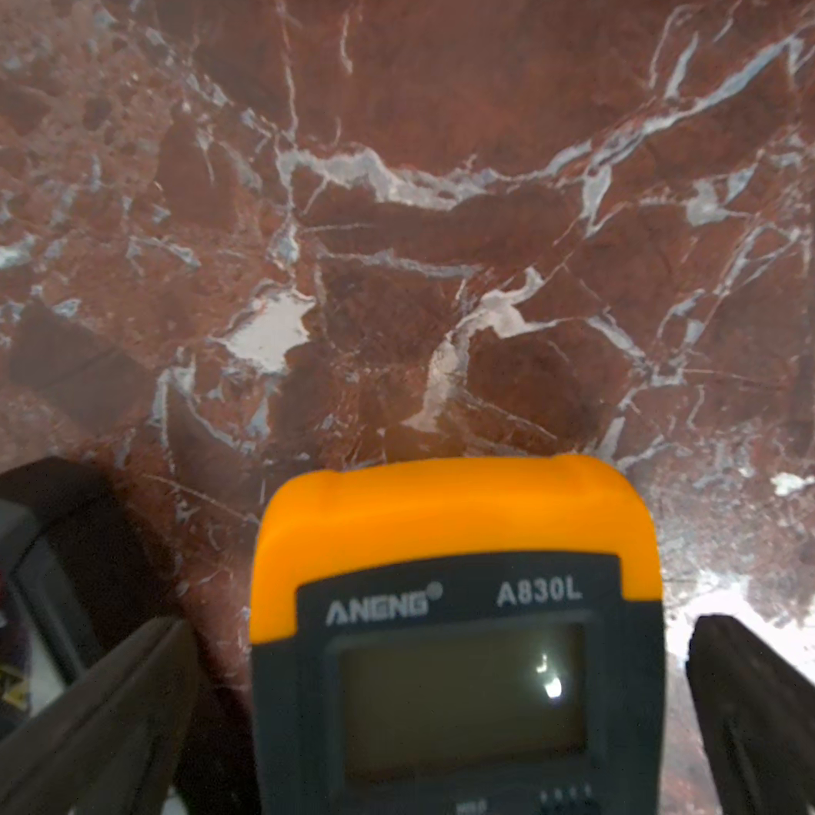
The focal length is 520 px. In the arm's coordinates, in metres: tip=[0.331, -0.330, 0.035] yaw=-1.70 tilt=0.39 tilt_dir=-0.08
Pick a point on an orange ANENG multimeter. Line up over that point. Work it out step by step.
Orange ANENG multimeter: pixel (457, 611)
Spot straight below the gripper: (440, 643)
Gap right in the picture ≈ 0.004 m
Gap up in the picture ≈ 0.012 m
Picture right, in the arm's axes = (cos(yaw), sin(yaw)) = (cos(-1.70), sin(-1.70)) = (-0.129, -0.992)
Picture up, in the arm's axes = (-sin(yaw), cos(yaw)) = (0.992, -0.129)
Move = gap right · picture right + gap up · picture up = 0.004 · (-0.129, -0.992) + 0.012 · (0.992, -0.129) = (0.011, -0.006) m
New position = tip + move = (0.331, -0.330) + (0.011, -0.006) = (0.342, -0.336) m
Length of the move = √(0.011² + (-0.006)²) = 0.013 m
Already lined up (within 0.02 m)? 0.013 < 0.02, so yes
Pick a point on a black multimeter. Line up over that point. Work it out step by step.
Black multimeter: pixel (39, 508)
Spot straight below the gripper: (440, 643)
Gap right in the picture ≈ -0.074 m
Gap up in the picture ≈ 0.023 m
Picture right, in the arm's axes = (cos(yaw), sin(yaw)) = (cos(-1.70), sin(-1.70)) = (-0.129, -0.992)
Picture up, in the arm's axes = (-sin(yaw), cos(yaw)) = (0.992, -0.129)
Move = gap right · picture right + gap up · picture up = -0.074 · (-0.129, -0.992) + 0.023 · (0.992, -0.129) = (0.032, 0.070) m
New position = tip + move = (0.331, -0.330) + (0.032, 0.070) = (0.363, -0.260) m
Length of the move = √(0.032² + 0.070²) = 0.077 m
Already lined up (within 0.02 m)? 0.077 ≥ 0.02, so no
